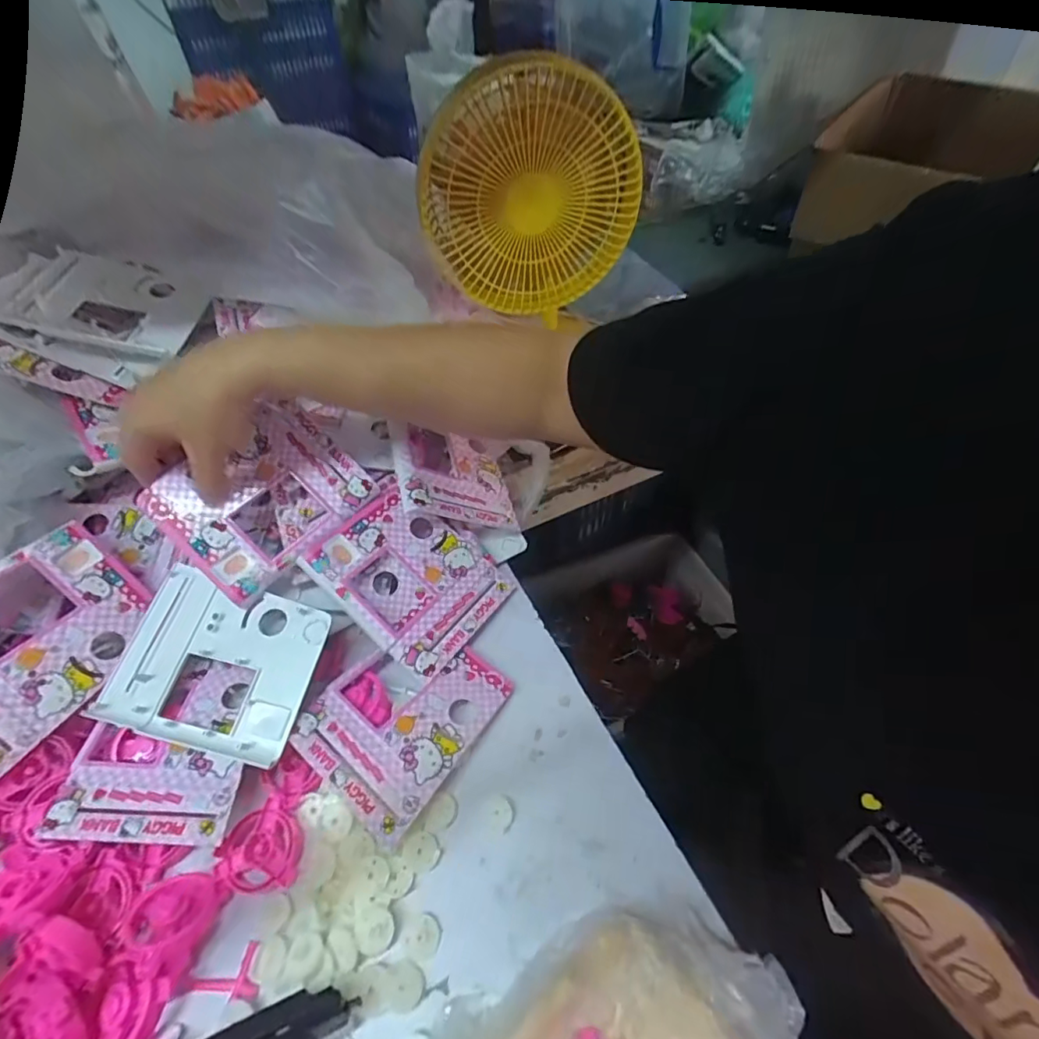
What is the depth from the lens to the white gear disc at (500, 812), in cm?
36.2
